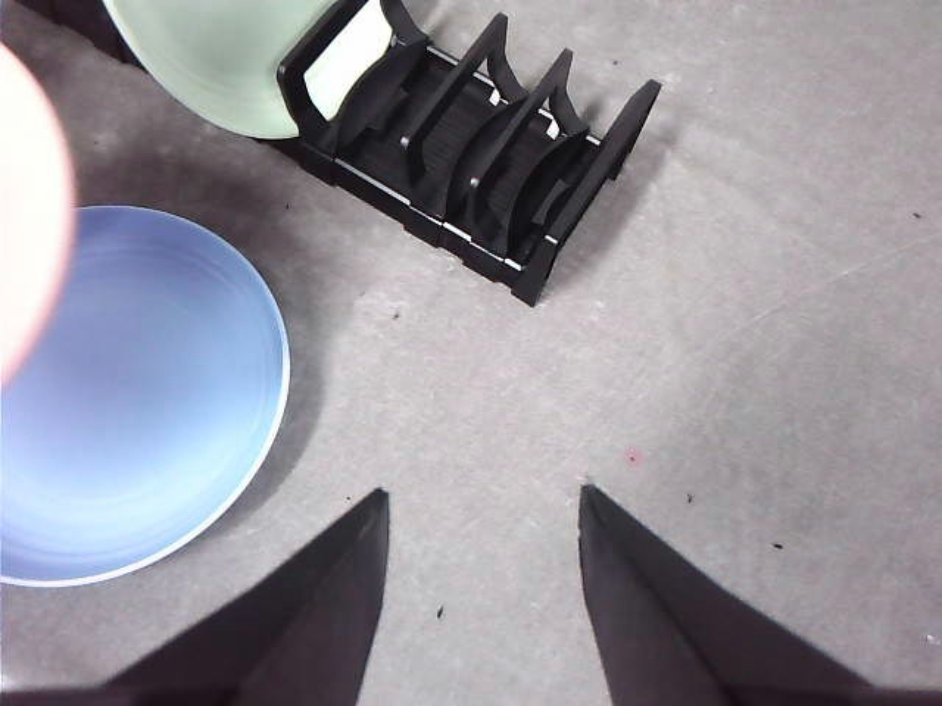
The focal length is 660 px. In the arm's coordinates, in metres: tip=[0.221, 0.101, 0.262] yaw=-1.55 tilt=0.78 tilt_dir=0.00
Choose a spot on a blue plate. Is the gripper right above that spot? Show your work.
Blue plate: at (125, 399)
Where the gripper would land: (467, 590)
Gap right in the picture: about -0.186 m
Gap up in the picture: about 0.095 m
Picture right, in the arm's axes = (cos(yaw), sin(yaw)) = (cos(-1.55), sin(-1.55)) = (0.021, -1.000)
Picture up, in the arm's axes = (-sin(yaw), cos(yaw)) = (1.000, 0.021)
Move = gap right * picture right + gap up * picture up = -0.186 * (0.021, -1.000) + 0.095 * (1.000, 0.021) = (0.091, 0.188) m
Goal = tip + move = (0.221, 0.101) + (0.091, 0.188) = (0.312, 0.289) m
Distance to move = sqrt(0.091^2 + 0.188^2) = 0.209 m
Lined up (within 0.02 m)? 0.209 >= 0.02, so no
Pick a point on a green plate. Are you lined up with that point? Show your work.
Green plate: at (222, 61)
Where the gripper would land: (467, 590)
Gap right in the picture: about -0.139 m
Gap up in the picture: about 0.263 m
Picture right, in the arm's axes = (cos(yaw), sin(yaw)) = (cos(-1.55), sin(-1.55)) = (0.021, -1.000)
Picture up, in the arm's axes = (-sin(yaw), cos(yaw)) = (1.000, 0.021)
Move = gap right * picture right + gap up * picture up = -0.139 * (0.021, -1.000) + 0.263 * (1.000, 0.021) = (0.260, 0.145) m
Goal = tip + move = (0.221, 0.101) + (0.260, 0.145) = (0.481, 0.246) m
Distance to move = sqrt(0.260^2 + 0.145^2) = 0.298 m
Lined up (within 0.02 m)? 0.298 >= 0.02, so no
